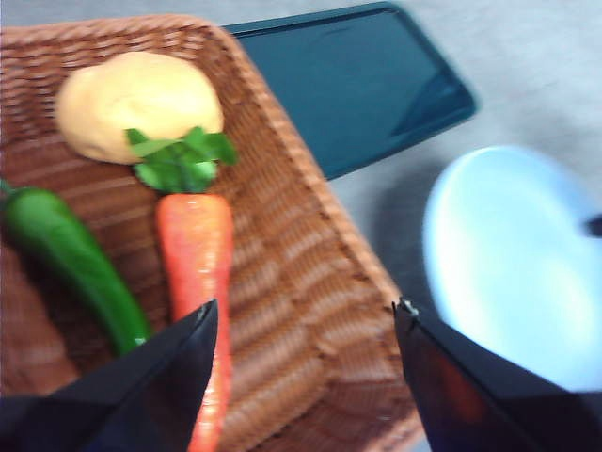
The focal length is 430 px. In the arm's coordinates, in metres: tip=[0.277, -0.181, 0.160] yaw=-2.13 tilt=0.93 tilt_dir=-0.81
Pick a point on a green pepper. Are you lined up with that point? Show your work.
Green pepper: pixel (71, 264)
Going straight down, the gripper lands at: (230, 389)
Offset right in the picture ≈ -0.092 m
Offset up in the picture ≈ 0.051 m
Picture right, in the arm's axes = (cos(yaw), sin(yaw)) = (cos(-2.13), sin(-2.13)) = (-0.531, -0.848)
Picture up, in the arm's axes = (-sin(yaw), cos(yaw)) = (0.848, -0.531)
Move = offset right × picture right + offset up × picture up = -0.092 × (-0.531, -0.848) + 0.051 × (0.848, -0.531) = (0.092, 0.051) m
Goal = tip + move = (0.277, -0.181) + (0.092, 0.051) = (0.369, -0.130) m
Distance to move = √(0.092² + 0.051²) = 0.105 m
Lined up (within 0.02 m)? 0.105 ≥ 0.02, so no
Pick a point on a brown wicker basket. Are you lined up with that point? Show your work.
Brown wicker basket: pixel (310, 245)
Going straight down, the gripper lands at: (230, 389)
Offset right in the picture ≈ 0.037 m
Offset up in the picture ≈ 0.083 m
Picture right, in the arm's axes = (cos(yaw), sin(yaw)) = (cos(-2.13), sin(-2.13)) = (-0.531, -0.848)
Picture up, in the arm's axes = (-sin(yaw), cos(yaw)) = (0.848, -0.531)
Move = offset right × picture right + offset up × picture up = 0.037 × (-0.531, -0.848) + 0.083 × (0.848, -0.531) = (0.051, -0.075) m
Goal = tip + move = (0.277, -0.181) + (0.051, -0.075) = (0.328, -0.256) m
Distance to move = √(0.051² + (-0.075)²) = 0.091 m
Lined up (within 0.02 m)? 0.091 ≥ 0.02, so no
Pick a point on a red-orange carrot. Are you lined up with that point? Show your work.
Red-orange carrot: pixel (196, 254)
Going straight down, the gripper lands at: (230, 389)
Offset right in the picture ≈ -0.033 m
Offset up in the picture ≈ 0.063 m
Picture right, in the arm's axes = (cos(yaw), sin(yaw)) = (cos(-2.13), sin(-2.13)) = (-0.531, -0.848)
Picture up, in the arm's axes = (-sin(yaw), cos(yaw)) = (0.848, -0.531)
Move = offset right × picture right + offset up × picture up = -0.033 × (-0.531, -0.848) + 0.063 × (0.848, -0.531) = (0.071, -0.005) m
Goal = tip + move = (0.277, -0.181) + (0.071, -0.005) = (0.348, -0.186) m
Distance to move = √(0.071² + (-0.005)²) = 0.071 m
Lined up (within 0.02 m)? 0.071 ≥ 0.02, so no
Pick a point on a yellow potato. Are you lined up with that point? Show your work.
Yellow potato: pixel (136, 104)
Going straight down, the gripper lands at: (230, 389)
Offset right in the picture ≈ -0.077 m
Offset up in the picture ≈ 0.136 m
Picture right, in the arm's axes = (cos(yaw), sin(yaw)) = (cos(-2.13), sin(-2.13)) = (-0.531, -0.848)
Picture up, in the arm's axes = (-sin(yaw), cos(yaw)) = (0.848, -0.531)
Move = offset right × picture right + offset up × picture up = -0.077 × (-0.531, -0.848) + 0.136 × (0.848, -0.531) = (0.156, -0.007) m
Goal = tip + move = (0.277, -0.181) + (0.156, -0.007) = (0.433, -0.188) m
Distance to move = √(0.156² + (-0.007)²) = 0.156 m
Lined up (within 0.02 m)? 0.156 ≥ 0.02, so no
